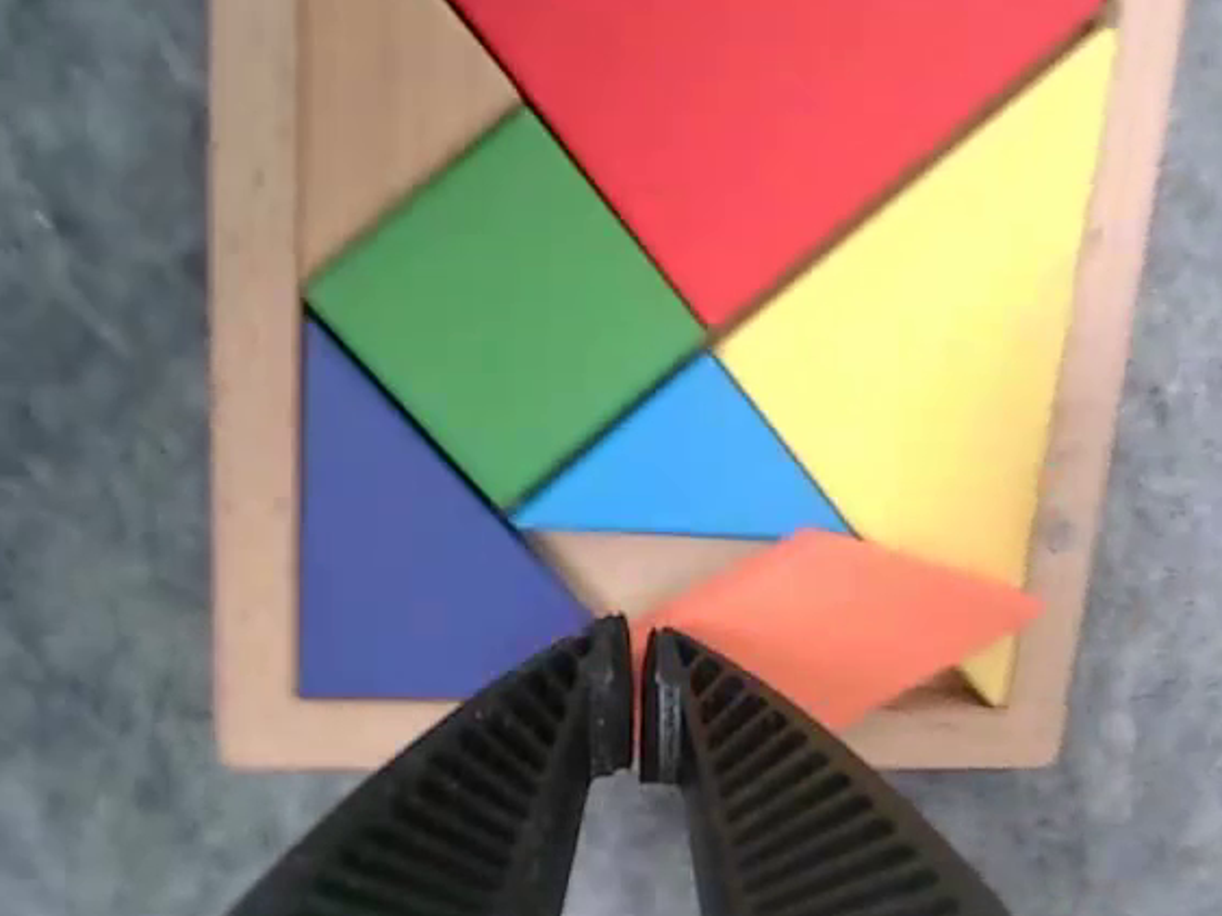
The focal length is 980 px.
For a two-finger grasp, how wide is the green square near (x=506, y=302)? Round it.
Something like 3 centimeters.
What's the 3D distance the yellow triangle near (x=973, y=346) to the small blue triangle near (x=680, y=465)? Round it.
Straight line: 4 centimeters.
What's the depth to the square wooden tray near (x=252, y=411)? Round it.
Maybe 12 centimeters.
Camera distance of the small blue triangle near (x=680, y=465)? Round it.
I'd say 13 centimeters.
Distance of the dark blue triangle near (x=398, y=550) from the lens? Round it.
The depth is 13 centimeters.
